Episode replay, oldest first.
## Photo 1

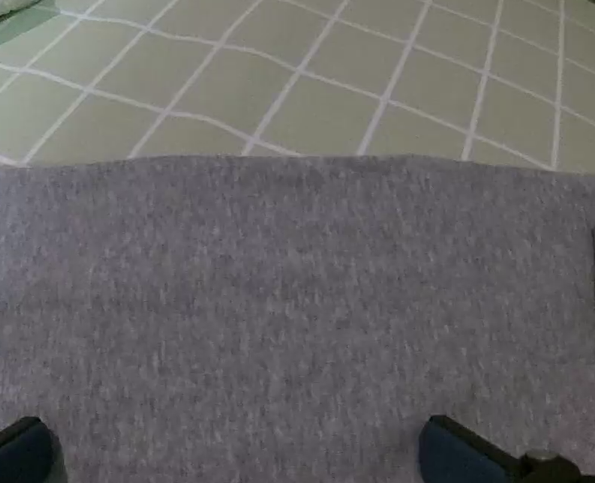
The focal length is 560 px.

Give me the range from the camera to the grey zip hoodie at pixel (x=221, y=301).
6.5 in
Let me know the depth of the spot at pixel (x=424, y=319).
6.6 in
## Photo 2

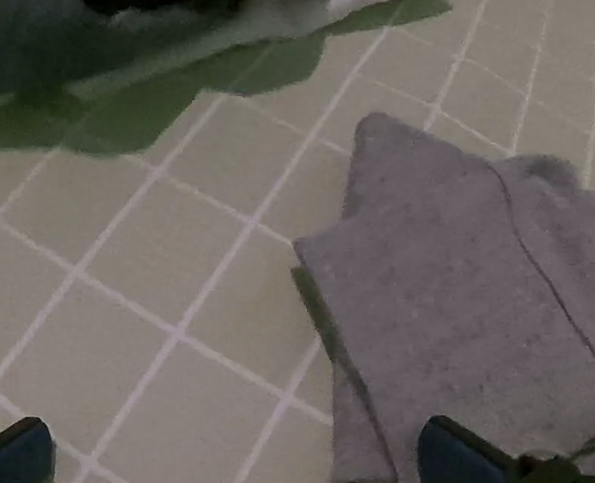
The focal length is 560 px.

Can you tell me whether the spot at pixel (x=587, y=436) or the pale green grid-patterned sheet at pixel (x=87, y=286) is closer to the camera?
The spot at pixel (x=587, y=436)
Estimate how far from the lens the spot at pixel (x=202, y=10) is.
7.7 in
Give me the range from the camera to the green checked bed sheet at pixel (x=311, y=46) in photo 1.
9.5 in
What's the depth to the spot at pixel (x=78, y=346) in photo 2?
6.1 in
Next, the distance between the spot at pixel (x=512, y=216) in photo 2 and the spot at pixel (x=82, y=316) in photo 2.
5.6 in
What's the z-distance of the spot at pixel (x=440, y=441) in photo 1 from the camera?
4.9 in
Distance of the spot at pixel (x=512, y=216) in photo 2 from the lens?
7.0 in
